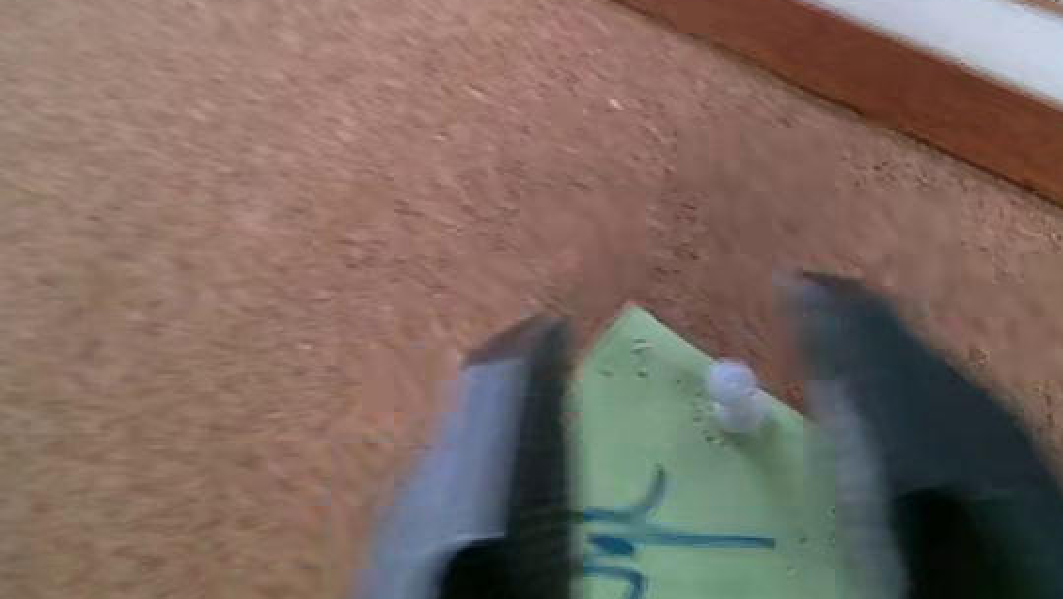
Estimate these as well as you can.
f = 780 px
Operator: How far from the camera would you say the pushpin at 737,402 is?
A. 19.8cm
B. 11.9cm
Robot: B. 11.9cm
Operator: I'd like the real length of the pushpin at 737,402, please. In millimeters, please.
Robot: 12mm.
